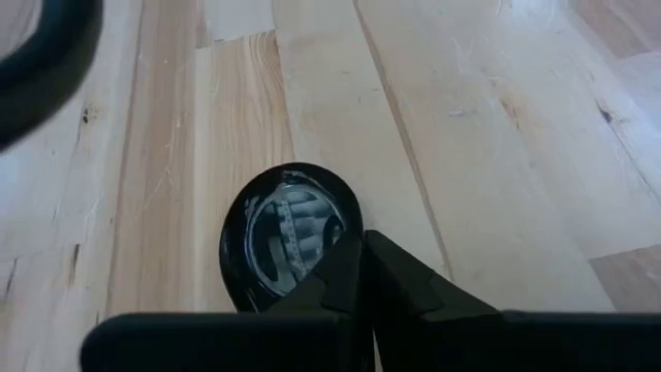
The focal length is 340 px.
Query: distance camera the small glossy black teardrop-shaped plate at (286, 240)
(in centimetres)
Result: Its depth is about 11.4 centimetres.
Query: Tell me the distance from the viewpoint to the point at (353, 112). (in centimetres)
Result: About 14.6 centimetres.
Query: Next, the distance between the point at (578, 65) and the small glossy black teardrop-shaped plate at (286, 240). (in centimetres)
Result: Roughly 14.1 centimetres.
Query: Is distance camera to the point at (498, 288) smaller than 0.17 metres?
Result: yes
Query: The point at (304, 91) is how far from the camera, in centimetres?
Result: Maybe 15.5 centimetres.
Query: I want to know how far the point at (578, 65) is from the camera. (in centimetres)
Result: 14.0 centimetres from the camera.
